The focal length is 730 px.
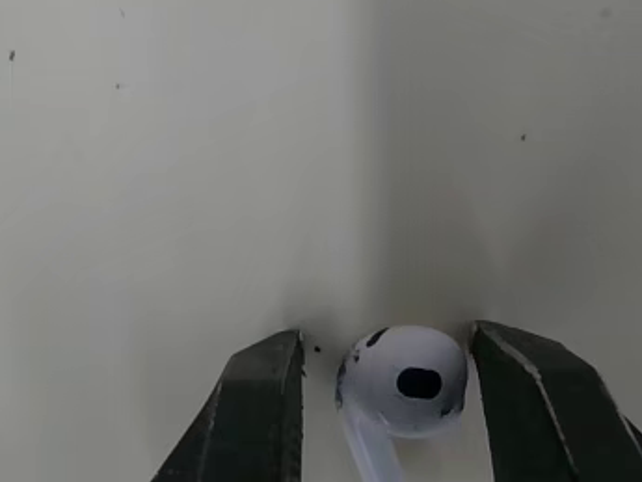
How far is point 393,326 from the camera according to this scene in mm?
99

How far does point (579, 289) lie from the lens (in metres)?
0.098

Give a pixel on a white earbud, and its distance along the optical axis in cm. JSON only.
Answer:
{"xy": [406, 378], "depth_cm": 9.3}

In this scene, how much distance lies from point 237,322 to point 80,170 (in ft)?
0.094

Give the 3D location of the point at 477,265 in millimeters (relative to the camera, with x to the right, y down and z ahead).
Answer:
(21, 3, 97)

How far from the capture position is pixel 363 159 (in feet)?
0.303

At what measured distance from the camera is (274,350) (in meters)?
0.083

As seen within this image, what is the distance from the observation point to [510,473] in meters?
0.081

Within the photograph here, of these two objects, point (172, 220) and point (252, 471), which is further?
point (172, 220)

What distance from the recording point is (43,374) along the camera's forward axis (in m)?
0.103

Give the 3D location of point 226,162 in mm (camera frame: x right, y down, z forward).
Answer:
(-12, -10, 93)

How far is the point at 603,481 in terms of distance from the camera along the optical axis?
0.064 meters

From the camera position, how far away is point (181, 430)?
10.6 centimetres

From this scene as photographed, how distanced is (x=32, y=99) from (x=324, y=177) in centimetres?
3.7

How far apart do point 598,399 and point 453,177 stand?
3.4cm

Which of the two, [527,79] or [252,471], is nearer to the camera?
[252,471]

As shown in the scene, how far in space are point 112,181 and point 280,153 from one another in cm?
2.2
